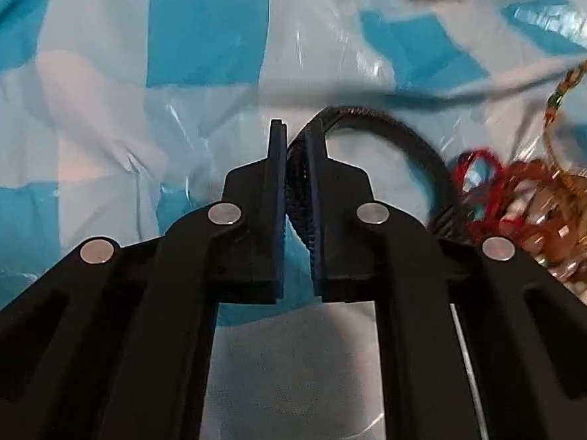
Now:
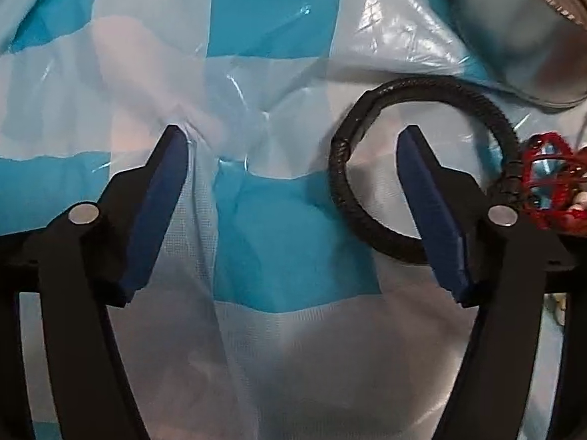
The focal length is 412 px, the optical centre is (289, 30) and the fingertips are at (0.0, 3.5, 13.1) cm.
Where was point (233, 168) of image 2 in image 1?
[175, 195]
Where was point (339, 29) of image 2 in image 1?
[268, 58]
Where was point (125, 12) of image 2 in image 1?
[68, 47]
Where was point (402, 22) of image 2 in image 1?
[330, 49]
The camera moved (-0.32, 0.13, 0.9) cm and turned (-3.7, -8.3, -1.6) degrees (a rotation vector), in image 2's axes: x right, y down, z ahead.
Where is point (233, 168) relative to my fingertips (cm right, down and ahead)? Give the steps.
Same point in image 1: (175, 195)
Lens distortion: too large to triangulate
Depth ~ 13.9 cm
Right of the camera ~ -2.0 cm
Down from the camera ~ 4.9 cm
From the fingertips = (right, down, depth) - fingertips = (-2.0, 4.9, 13.9) - (0.0, 3.5, 13.1) = (-2.0, 1.4, 0.8) cm
Between the fingers? maybe
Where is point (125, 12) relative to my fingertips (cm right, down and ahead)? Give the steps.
Same point in image 1: (68, 47)
Lens distortion: too large to triangulate
Depth ~ 15.8 cm
Right of the camera ~ -6.7 cm
Down from the camera ~ -0.7 cm
From the fingertips = (right, down, depth) - fingertips = (-6.7, -0.7, 15.8) - (0.0, 3.5, 13.1) = (-6.7, -4.2, 2.7) cm
Between the fingers? no
